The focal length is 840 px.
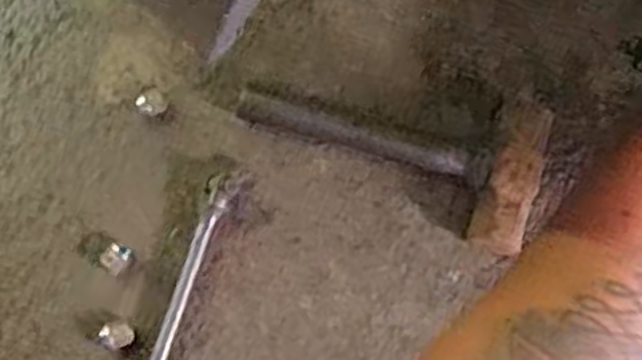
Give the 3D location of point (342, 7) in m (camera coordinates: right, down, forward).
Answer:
(0.019, -0.157, 0.766)

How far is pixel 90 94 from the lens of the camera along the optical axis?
0.73 metres

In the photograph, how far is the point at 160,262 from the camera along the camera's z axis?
70.2 cm

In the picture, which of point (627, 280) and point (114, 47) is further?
point (114, 47)

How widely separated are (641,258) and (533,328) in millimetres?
46

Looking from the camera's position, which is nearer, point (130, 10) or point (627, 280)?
point (627, 280)

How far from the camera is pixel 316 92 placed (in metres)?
0.74

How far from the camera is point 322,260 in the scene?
28.20 inches

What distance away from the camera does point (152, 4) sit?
2.437 ft

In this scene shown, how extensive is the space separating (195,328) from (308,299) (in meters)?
0.10

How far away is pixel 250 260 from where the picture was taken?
710 millimetres

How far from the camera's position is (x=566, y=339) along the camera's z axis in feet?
0.96

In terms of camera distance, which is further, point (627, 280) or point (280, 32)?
point (280, 32)

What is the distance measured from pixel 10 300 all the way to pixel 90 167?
130 millimetres

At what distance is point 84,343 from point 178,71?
0.25 metres

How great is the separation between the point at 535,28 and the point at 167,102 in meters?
0.34

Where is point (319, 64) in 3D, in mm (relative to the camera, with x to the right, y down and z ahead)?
(-2, -103, 752)

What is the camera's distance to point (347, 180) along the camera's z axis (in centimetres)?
73.2

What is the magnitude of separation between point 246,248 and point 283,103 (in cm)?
13.2

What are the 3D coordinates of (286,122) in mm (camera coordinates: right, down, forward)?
(-31, -51, 734)

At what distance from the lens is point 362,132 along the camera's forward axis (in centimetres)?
74.0
